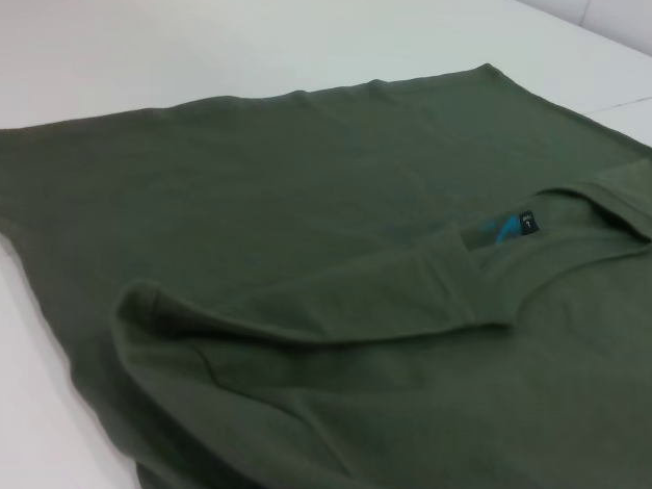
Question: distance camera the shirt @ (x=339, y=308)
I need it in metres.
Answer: 0.332

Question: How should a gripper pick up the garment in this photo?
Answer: It should gently pinch a raised fold of the fabric and lift slowly.

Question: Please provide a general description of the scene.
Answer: A dark green garment, which appears to be a shirt, lies on a white surface. Part of the fabric is folded over, and a small dark label with blue printing beside it is visible inside the neckline.

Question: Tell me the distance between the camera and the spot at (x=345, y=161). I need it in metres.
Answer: 0.472

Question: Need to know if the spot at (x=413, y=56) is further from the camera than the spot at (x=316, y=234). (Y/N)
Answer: Y

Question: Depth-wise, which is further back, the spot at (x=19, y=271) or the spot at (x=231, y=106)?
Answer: spot at (x=231, y=106)

